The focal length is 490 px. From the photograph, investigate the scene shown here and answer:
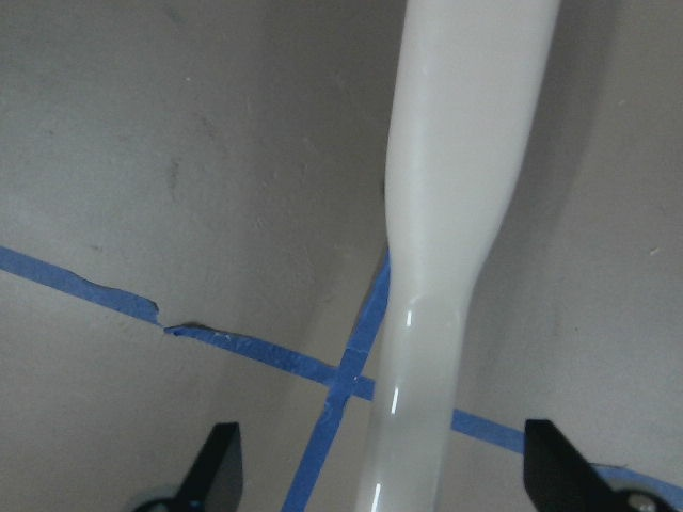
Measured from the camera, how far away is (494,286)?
0.196m

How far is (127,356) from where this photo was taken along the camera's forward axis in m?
0.212

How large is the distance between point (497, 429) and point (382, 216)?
0.346ft

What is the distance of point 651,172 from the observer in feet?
0.599

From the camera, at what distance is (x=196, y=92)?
18.4cm

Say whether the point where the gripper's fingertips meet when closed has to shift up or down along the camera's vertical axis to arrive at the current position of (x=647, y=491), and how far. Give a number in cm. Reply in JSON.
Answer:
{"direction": "down", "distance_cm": 4.5}

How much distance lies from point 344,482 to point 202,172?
0.149 metres

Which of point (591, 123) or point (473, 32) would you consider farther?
point (591, 123)

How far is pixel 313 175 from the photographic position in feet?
0.621

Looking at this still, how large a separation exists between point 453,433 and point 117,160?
0.584 ft

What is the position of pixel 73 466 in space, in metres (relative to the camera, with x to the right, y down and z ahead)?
(-0.127, 0.099, 0.227)

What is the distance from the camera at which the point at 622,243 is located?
0.189 meters

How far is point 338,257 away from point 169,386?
0.312 ft

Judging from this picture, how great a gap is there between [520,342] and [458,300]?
0.132 ft

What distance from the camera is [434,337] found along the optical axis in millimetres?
193

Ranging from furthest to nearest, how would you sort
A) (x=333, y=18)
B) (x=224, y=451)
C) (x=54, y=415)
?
(x=54, y=415) > (x=333, y=18) > (x=224, y=451)

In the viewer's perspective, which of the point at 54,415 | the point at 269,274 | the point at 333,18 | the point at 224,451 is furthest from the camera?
the point at 54,415

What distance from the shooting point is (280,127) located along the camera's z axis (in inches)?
7.31

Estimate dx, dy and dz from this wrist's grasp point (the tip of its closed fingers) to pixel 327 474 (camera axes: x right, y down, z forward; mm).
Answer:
(-20, 39, 62)

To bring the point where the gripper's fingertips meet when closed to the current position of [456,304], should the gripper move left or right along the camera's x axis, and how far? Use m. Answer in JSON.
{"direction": "right", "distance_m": 0.029}

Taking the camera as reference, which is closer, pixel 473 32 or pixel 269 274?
pixel 473 32

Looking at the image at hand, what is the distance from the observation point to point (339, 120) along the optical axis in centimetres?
18.4

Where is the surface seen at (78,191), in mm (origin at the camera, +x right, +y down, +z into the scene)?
(-107, -24, 195)

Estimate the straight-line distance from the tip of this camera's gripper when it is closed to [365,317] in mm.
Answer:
54

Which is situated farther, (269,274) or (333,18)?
(269,274)

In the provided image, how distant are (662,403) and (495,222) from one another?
0.382ft

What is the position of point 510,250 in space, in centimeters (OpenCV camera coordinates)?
(6.3, -0.1, 19.2)
